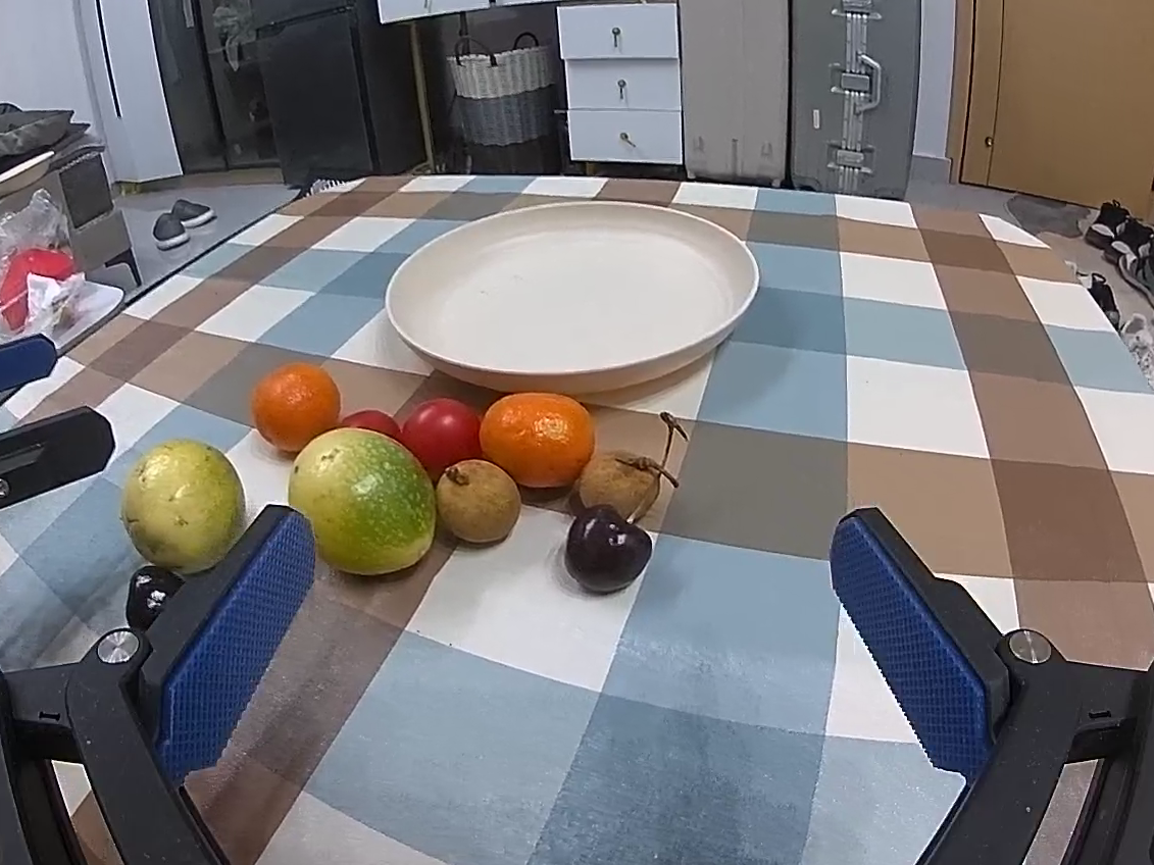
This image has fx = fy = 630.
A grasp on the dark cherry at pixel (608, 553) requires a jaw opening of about 2.6 cm.
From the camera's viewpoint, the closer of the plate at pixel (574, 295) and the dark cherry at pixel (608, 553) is the dark cherry.
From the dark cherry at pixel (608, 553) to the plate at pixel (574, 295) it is 19.6 cm.
